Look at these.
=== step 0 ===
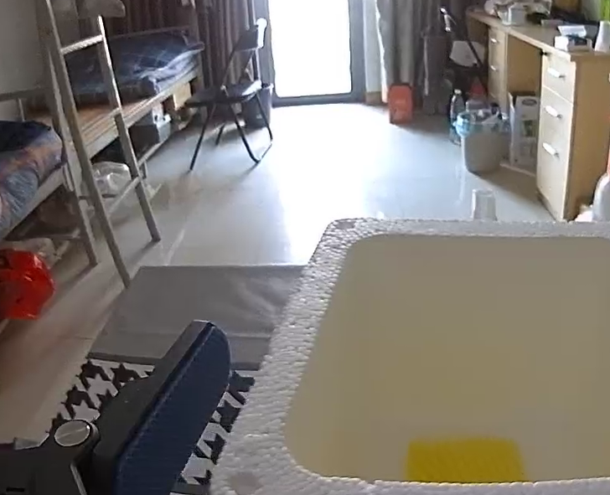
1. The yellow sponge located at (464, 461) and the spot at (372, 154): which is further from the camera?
spot at (372, 154)
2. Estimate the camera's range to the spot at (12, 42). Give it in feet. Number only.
8.7
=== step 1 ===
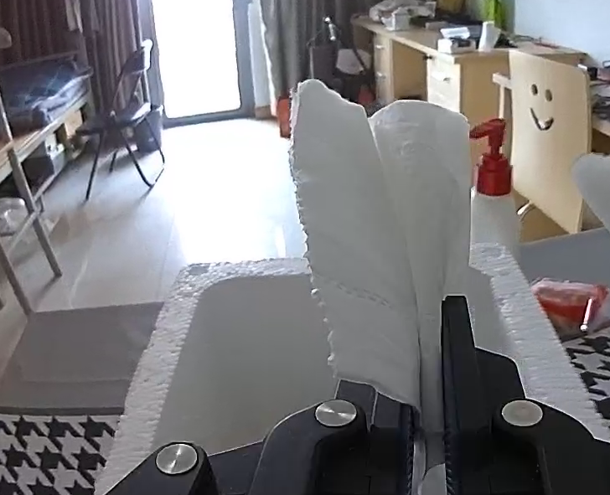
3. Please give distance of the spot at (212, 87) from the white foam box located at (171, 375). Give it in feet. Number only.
12.4
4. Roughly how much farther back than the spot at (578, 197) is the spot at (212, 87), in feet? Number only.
8.7
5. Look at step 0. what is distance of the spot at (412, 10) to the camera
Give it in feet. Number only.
10.8
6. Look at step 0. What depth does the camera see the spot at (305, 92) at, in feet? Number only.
12.6
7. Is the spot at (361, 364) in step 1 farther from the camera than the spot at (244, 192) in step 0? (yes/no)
No.
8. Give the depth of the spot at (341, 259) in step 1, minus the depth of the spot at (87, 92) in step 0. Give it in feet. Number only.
-8.1
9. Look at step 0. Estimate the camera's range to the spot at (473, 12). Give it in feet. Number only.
9.6
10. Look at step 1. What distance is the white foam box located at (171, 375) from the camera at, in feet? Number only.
0.7
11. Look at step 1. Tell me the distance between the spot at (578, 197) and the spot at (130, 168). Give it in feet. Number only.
8.8
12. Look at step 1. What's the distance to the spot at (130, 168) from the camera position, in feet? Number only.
10.2
